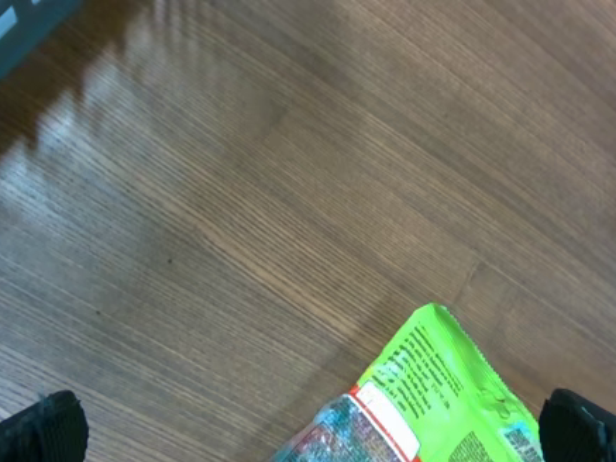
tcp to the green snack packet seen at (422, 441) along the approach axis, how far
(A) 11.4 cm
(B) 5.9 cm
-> A
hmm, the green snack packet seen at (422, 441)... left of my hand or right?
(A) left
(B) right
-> B
